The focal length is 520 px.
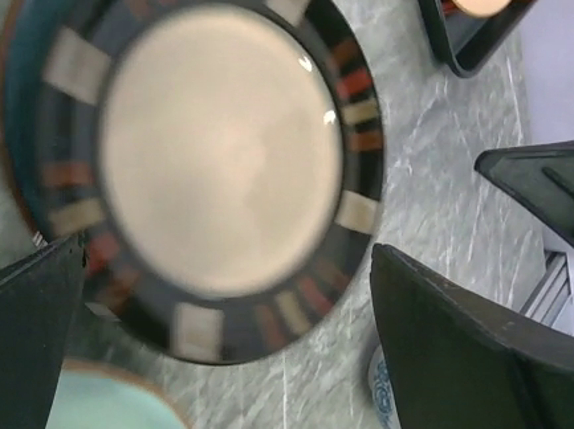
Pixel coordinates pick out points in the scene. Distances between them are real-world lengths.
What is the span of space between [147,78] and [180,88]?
1.9 centimetres

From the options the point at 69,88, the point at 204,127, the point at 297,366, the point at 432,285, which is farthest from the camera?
the point at 297,366

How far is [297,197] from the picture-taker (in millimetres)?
315

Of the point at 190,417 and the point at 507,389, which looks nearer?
the point at 507,389

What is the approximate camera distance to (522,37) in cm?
63.0

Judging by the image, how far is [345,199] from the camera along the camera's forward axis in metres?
0.331

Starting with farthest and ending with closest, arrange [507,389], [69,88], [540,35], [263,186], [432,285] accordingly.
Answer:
[540,35]
[263,186]
[69,88]
[432,285]
[507,389]

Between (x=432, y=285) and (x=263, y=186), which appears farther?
(x=263, y=186)

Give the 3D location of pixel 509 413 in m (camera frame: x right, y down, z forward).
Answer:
(0.030, 0.027, 0.074)

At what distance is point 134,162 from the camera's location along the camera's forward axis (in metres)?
0.244

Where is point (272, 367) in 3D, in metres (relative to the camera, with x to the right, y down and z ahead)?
(-0.011, 0.107, 0.367)

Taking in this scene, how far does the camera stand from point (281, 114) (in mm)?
302

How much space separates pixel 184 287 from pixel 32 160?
0.101m

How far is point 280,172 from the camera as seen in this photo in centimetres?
30.6

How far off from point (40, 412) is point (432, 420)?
86mm

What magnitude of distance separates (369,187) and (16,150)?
0.210m

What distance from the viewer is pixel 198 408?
0.323 metres

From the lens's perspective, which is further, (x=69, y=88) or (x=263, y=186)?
(x=263, y=186)

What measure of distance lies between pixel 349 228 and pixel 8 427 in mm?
250

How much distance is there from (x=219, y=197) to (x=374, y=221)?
0.109 metres

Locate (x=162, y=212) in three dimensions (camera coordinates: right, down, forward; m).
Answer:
(-0.063, -0.001, 0.257)

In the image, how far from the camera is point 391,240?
45.4cm

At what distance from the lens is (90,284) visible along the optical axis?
220 mm
